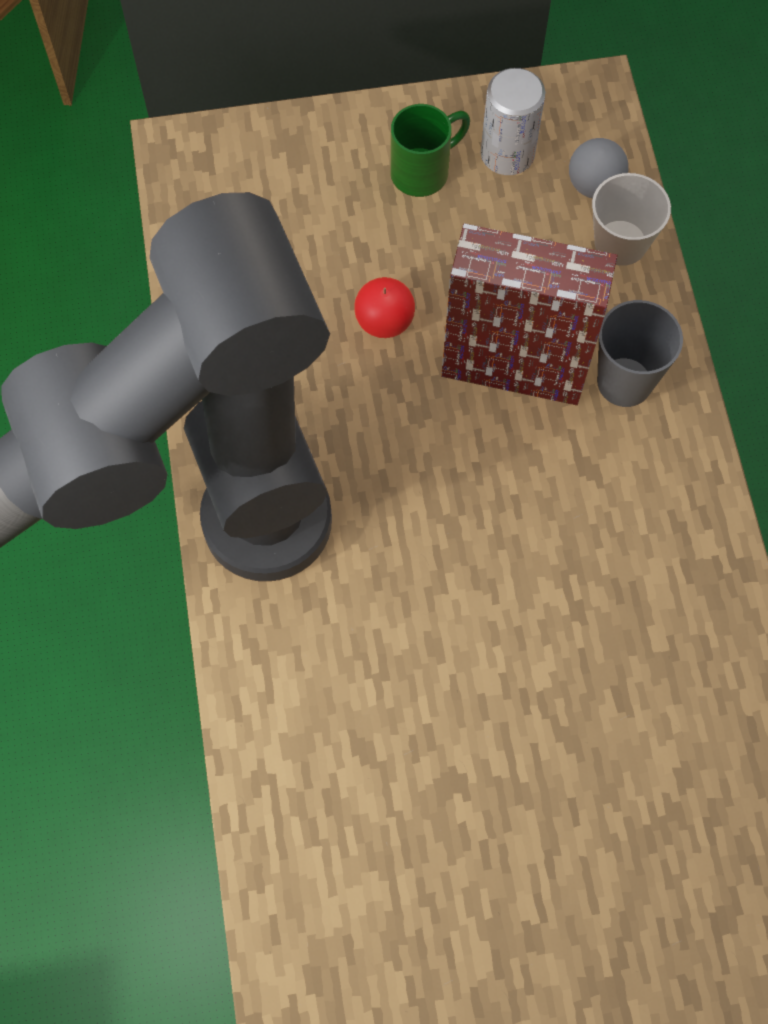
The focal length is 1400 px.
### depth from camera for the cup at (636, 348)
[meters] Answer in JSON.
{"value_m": 1.58}

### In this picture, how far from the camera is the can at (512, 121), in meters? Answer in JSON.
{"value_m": 1.59}

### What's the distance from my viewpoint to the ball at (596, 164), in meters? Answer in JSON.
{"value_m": 1.62}

